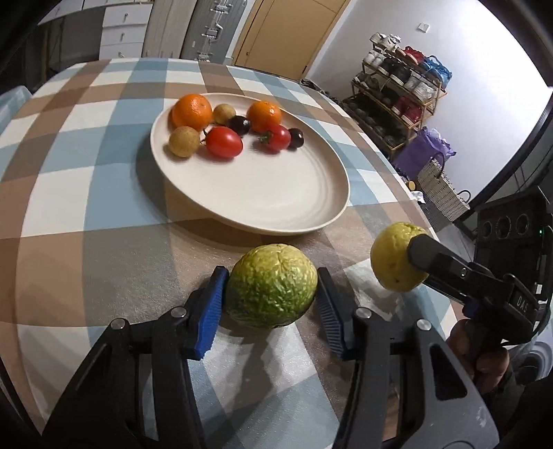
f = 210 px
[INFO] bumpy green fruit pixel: (273, 290)
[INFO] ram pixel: no ram in view
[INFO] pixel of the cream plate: (249, 193)
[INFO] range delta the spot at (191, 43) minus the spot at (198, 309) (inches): 46.2
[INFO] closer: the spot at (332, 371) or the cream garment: no cream garment in view
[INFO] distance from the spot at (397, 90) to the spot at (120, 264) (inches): 83.8
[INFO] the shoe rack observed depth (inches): 55.1
